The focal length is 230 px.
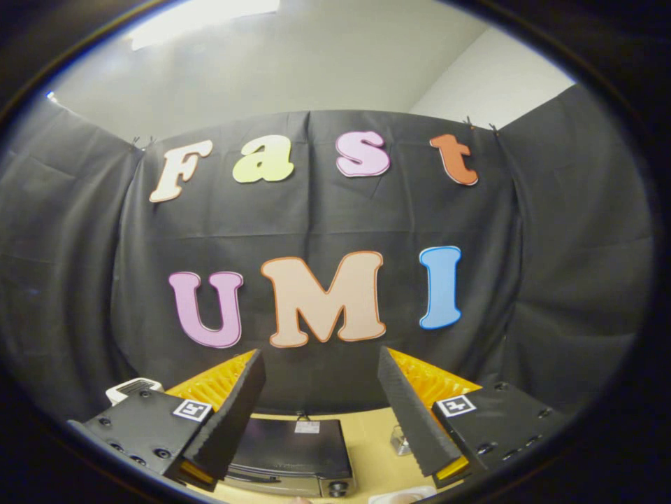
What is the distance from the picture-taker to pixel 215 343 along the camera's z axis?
1.992 ft

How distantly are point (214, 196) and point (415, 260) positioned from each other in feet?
2.328

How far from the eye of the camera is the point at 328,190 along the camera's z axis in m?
0.702

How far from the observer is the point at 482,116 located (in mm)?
865

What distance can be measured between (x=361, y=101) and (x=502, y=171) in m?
1.538

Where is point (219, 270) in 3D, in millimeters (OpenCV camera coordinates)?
(-361, 64, 647)

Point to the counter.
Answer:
(372, 448)

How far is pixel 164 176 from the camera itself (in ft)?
2.283

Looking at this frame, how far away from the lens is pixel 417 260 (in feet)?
2.251

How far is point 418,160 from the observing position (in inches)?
29.33

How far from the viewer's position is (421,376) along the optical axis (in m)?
0.093

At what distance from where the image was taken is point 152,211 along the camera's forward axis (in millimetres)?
667

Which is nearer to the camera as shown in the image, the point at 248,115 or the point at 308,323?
the point at 308,323

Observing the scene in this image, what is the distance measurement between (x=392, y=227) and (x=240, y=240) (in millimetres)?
474

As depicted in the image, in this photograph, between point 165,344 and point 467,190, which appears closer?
point 165,344

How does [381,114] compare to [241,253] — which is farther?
[381,114]

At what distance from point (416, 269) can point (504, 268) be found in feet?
1.319

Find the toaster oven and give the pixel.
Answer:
(291,455)

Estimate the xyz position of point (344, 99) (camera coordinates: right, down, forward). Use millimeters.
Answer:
(107, -1575, 1625)
